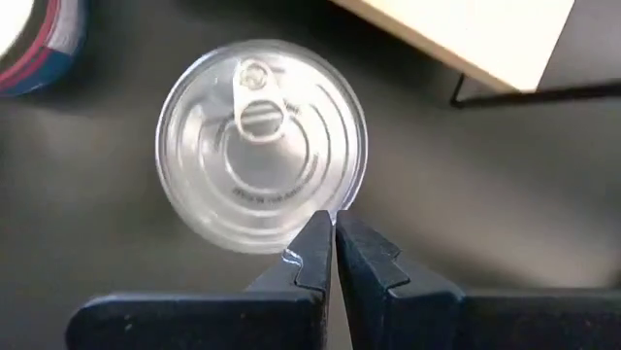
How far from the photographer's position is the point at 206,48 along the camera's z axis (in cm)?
14.7

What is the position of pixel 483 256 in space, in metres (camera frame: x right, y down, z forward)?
(0.110, 0.051, 0.198)

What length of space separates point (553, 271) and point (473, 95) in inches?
5.35

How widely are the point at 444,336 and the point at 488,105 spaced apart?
16.6cm

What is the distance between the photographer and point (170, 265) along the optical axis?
0.157 metres

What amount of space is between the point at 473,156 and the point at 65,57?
208 millimetres

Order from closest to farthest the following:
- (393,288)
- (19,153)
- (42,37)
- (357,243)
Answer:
(393,288) < (357,243) < (42,37) < (19,153)

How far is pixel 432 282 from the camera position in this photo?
6.0 centimetres

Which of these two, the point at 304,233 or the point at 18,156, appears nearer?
the point at 304,233

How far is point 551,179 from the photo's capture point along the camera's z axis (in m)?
0.201

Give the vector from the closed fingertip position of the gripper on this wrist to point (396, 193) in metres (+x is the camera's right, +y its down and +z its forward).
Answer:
(0.039, -0.008, 0.070)

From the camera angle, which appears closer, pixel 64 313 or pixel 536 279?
pixel 64 313

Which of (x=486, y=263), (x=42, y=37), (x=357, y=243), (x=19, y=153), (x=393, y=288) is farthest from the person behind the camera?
(x=486, y=263)

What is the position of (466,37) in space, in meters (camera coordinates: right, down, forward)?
(0.065, -0.057, 0.129)

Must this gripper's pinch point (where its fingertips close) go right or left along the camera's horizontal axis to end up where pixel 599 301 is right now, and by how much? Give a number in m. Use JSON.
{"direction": "right", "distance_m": 0.021}

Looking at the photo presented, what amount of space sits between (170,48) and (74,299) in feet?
0.421

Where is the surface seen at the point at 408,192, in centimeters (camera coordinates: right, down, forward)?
(5.6, 1.0, 18.0)

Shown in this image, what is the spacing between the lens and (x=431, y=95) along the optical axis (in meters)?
0.175

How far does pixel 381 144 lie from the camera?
6.81 inches

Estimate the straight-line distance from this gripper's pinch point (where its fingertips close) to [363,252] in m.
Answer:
0.036

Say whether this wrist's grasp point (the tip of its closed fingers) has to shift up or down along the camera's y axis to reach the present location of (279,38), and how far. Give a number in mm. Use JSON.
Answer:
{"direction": "up", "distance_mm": 86}

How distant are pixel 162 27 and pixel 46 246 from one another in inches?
4.49

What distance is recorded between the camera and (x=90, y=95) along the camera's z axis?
14.0cm

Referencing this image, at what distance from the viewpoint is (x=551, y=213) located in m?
0.205

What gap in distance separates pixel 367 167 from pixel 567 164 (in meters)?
0.139

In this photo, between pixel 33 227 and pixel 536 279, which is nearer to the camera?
pixel 33 227

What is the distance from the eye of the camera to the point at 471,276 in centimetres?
19.8
